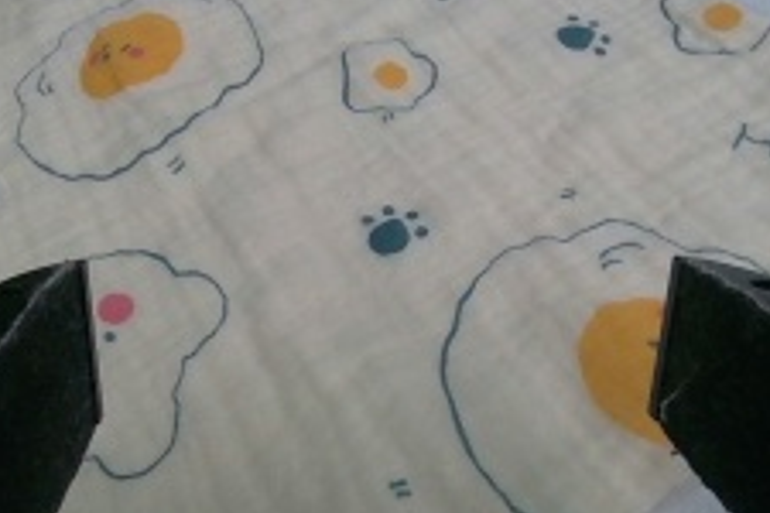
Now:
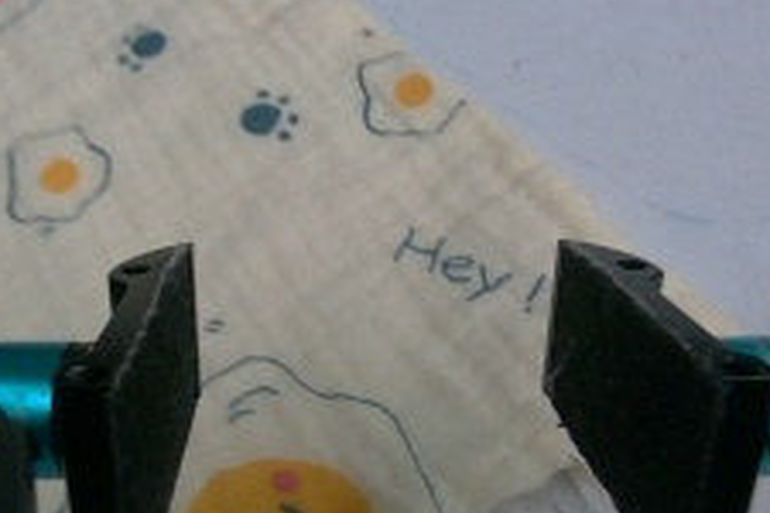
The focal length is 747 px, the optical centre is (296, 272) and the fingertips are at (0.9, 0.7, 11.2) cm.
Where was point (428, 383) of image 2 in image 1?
out of view
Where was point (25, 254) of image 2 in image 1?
[370, 135]
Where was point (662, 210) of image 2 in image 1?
out of view
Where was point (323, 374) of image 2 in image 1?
[686, 233]
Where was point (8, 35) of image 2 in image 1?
out of view
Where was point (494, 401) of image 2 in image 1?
out of view
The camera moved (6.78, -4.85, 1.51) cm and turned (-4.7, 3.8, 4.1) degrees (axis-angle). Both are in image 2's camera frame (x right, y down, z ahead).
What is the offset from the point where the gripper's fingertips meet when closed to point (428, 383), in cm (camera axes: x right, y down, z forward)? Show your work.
In image 1: out of view, so can't triangulate
Depth ≈ 14.8 cm
Right of the camera = (x − centre x) × depth / focal length = (428 − 296) × 14.8 / 747 = 2.6 cm
Down from the camera = (y − centre y) × depth / focal length = (383 − 272) × 14.8 / 747 = 2.2 cm
From the fingertips = (right, down, depth) − fingertips = (2.6, 2.2, 14.8) − (0.9, 0.7, 11.2) = (1.7, 1.5, 3.6) cm
Would closing now pinch that exact spot? no
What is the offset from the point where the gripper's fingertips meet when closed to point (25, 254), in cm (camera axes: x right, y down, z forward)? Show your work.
In image 1: (370, 135)
Lens distortion: small
With the camera's turn undone = (370, 135) rotated by (4.7, -3.8, -4.1) degrees = (309, 68)
Parallax in x = 309 − 25 = 284 px
Pixels from centre = 309 − 296 = 13 px
Depth = (focal length × move right − pixels from centre × move ahead) / parallax = (747 × 6.78 − 13 × 1.51) / 284 = (5064.66 − 19.63) / 284 = 5045.03 / 284 = 17.8 cm
Right of the camera = (x − centre x) × depth / focal length = (25 − 296) × 17.8 / 747 = -6.5 cm
Down from the camera = (y − centre y) × depth / focal length = (254 − 272) × 17.8 / 747 = -0.4 cm
From the fingertips = (right, down, depth) − fingertips = (-6.5, -0.4, 17.8) − (0.9, 0.7, 11.2) = (-7.4, -1.1, 6.6) cm
Would closing now pinch that exact spot? no
